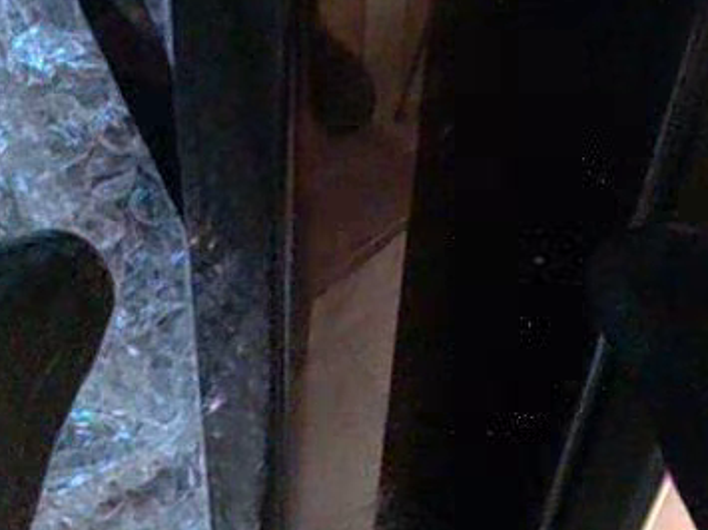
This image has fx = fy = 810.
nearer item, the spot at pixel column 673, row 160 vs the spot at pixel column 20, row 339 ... the spot at pixel column 20, row 339
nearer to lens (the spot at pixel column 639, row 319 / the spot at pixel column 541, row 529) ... the spot at pixel column 639, row 319
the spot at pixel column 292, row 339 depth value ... 117 mm
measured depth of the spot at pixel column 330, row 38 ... 90 mm
